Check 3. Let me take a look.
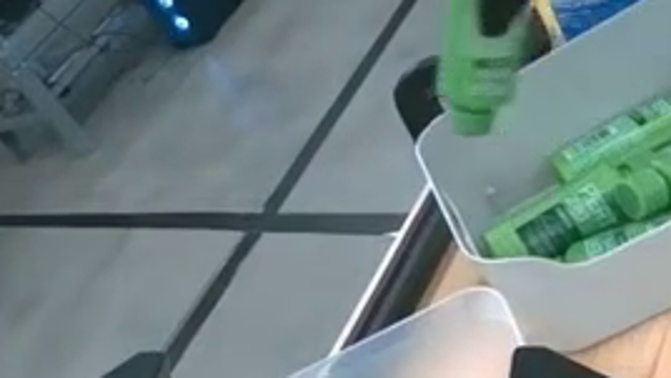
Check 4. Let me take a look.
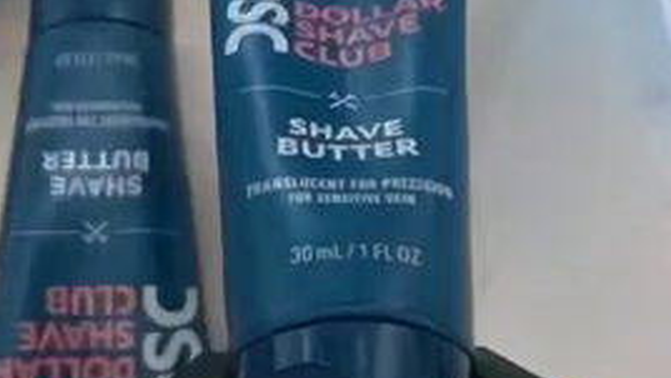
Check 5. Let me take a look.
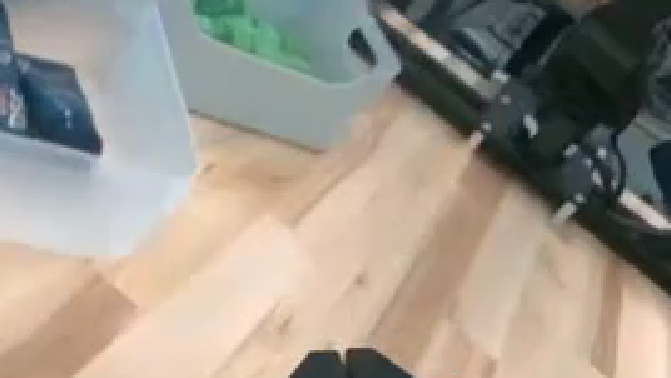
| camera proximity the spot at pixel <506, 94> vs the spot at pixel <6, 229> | the spot at pixel <6, 229> |
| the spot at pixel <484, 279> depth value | 0.60 meters |
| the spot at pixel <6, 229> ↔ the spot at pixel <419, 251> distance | 0.30 meters |
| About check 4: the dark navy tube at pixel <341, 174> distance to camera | 0.10 meters |
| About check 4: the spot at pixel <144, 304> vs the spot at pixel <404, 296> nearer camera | the spot at pixel <404, 296> |
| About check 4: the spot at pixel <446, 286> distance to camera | 0.09 meters |
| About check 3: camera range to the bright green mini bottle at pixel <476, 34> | 0.39 meters |
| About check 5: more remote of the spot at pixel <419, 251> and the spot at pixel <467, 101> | the spot at pixel <467, 101> |
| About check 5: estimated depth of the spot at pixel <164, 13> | 0.49 meters |
